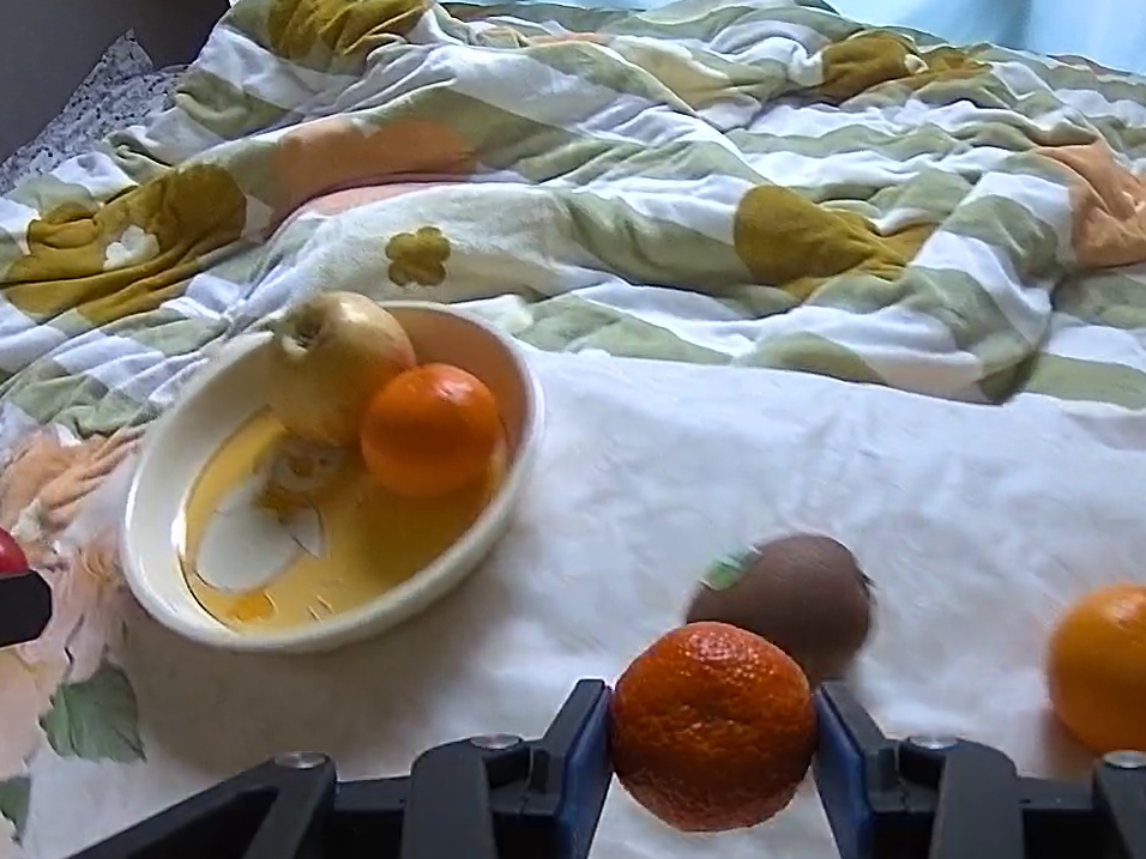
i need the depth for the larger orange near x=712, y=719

roughly 0.118 metres

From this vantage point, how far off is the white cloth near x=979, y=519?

roughly 0.343 metres

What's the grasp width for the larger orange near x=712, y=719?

roughly 0.029 metres

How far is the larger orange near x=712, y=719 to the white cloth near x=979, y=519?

roughly 0.250 metres

